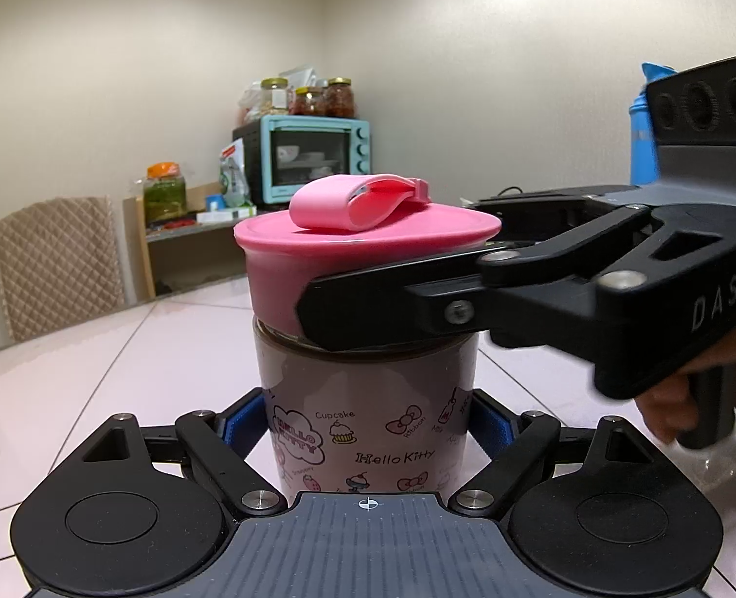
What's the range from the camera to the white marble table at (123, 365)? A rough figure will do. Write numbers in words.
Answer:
thirty centimetres
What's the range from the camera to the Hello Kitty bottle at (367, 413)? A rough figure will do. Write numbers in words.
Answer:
nine centimetres
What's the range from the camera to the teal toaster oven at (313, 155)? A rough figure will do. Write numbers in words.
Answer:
one hundred twenty-one centimetres
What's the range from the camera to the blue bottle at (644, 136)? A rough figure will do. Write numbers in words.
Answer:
thirty-four centimetres
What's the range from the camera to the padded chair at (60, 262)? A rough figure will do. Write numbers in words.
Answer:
seventy-nine centimetres
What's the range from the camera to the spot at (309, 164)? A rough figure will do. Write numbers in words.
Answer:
one hundred twenty-one centimetres
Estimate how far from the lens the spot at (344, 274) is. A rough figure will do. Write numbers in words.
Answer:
nine centimetres
